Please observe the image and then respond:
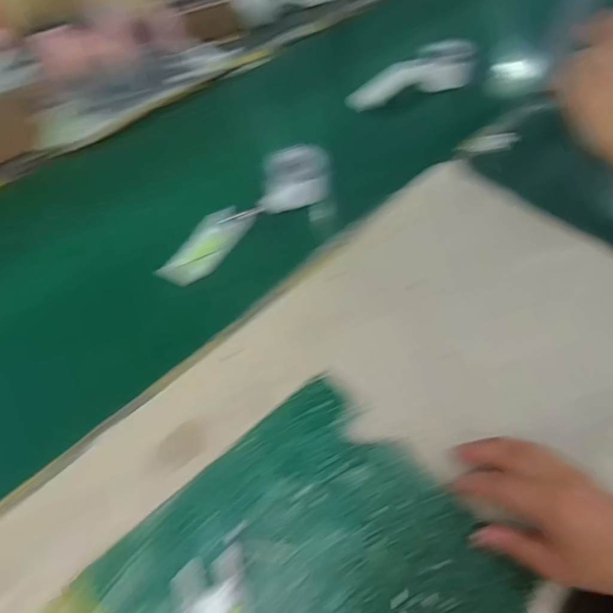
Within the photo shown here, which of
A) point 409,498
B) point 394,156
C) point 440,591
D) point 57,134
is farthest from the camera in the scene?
point 394,156

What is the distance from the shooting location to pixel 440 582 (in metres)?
0.319

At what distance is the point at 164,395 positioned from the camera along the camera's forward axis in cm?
41.3

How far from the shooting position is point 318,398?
398mm

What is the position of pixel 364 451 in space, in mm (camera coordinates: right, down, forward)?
(49, 122, 373)

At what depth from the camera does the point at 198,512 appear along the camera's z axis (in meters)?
0.348

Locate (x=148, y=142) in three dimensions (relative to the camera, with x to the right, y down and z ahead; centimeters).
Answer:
(-28.6, -29.7, 80.4)

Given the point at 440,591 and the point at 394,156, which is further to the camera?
the point at 394,156

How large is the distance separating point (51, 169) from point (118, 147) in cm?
11.6

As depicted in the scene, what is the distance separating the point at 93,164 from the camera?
2.531ft

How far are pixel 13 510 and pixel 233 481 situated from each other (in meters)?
0.173

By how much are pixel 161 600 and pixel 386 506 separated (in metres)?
0.176

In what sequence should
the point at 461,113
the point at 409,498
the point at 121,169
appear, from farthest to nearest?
1. the point at 461,113
2. the point at 121,169
3. the point at 409,498

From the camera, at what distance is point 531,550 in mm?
311

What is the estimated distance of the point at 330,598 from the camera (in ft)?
1.031

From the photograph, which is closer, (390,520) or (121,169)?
(390,520)

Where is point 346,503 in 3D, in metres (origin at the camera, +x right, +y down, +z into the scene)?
(0.032, 0.156, 0.353)

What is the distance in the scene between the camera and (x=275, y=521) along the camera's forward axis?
345mm

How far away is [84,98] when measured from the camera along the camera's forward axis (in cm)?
67.8

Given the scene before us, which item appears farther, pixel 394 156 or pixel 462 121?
pixel 394 156

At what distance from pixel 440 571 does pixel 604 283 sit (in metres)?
0.351

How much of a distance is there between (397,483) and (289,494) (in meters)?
0.087

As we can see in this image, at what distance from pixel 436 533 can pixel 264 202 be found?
0.393m
